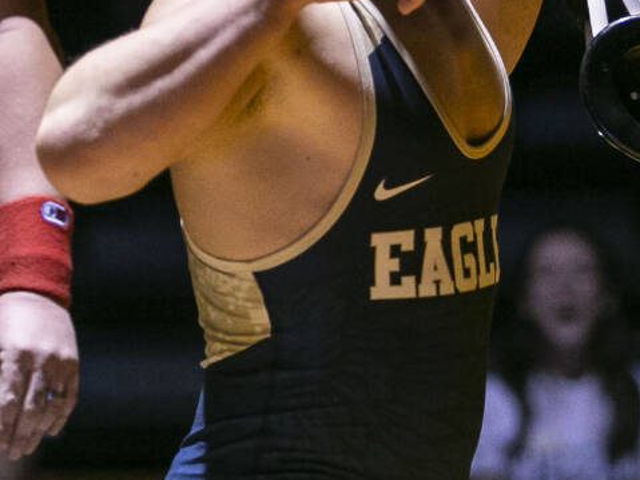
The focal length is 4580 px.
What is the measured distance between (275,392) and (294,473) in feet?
0.31

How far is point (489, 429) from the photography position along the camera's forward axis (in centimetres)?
1118

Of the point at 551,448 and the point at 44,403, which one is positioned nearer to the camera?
the point at 44,403

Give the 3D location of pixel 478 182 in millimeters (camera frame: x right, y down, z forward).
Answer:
(166, -60, 4790)

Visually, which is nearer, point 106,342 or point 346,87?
point 346,87

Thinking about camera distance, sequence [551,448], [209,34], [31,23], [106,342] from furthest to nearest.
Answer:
[106,342] → [551,448] → [31,23] → [209,34]

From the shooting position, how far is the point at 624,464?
11298mm

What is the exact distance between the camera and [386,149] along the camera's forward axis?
4616 mm

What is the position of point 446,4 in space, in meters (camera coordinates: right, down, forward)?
(0.14, -0.25, 4.92)

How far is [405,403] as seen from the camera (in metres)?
4.67

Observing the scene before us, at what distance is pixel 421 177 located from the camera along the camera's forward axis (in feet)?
15.3

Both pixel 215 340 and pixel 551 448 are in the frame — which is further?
pixel 551 448

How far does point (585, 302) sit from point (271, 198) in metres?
6.77

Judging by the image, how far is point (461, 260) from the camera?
4.74 metres

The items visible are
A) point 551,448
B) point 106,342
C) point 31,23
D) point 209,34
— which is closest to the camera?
point 209,34

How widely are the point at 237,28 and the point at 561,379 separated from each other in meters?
7.21

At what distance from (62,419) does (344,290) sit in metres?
0.40

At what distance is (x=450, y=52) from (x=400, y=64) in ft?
0.47

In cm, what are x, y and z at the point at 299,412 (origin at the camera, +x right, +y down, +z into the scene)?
(-2, 17, 461)

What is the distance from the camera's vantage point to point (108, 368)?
13442mm

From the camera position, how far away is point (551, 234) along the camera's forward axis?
1149 centimetres

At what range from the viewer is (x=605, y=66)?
4613 millimetres

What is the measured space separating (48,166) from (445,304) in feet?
1.71
